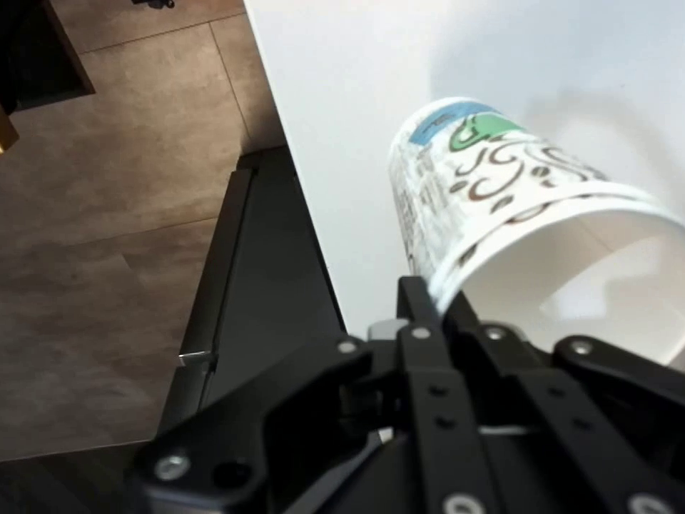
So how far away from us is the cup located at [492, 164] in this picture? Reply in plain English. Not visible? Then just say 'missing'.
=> It's roughly 0.170 m from the lens.
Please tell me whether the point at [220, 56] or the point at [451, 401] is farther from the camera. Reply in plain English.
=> The point at [220, 56], it's more distant.
